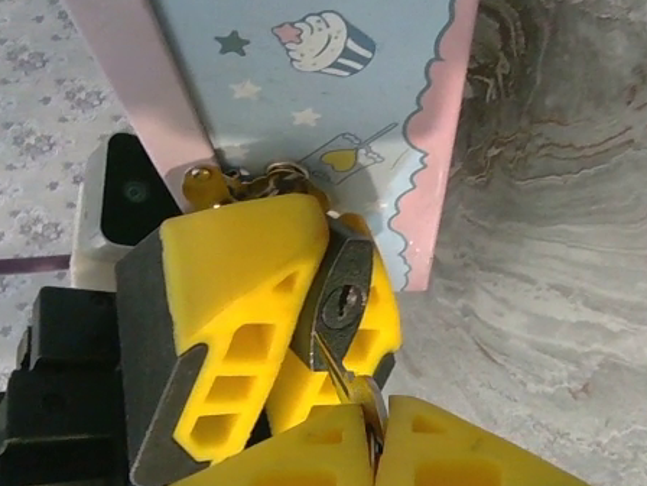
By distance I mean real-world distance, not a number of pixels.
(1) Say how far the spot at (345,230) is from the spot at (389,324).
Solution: 3.3 centimeters
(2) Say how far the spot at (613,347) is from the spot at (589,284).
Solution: 2.0 centimeters
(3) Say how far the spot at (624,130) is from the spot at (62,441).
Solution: 16.6 centimeters
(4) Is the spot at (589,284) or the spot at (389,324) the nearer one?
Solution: the spot at (389,324)
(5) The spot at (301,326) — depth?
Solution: 12.7 centimeters
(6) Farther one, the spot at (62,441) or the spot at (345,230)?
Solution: the spot at (62,441)
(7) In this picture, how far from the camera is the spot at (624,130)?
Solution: 14.5 centimeters
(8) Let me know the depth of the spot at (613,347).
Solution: 16.2 centimeters
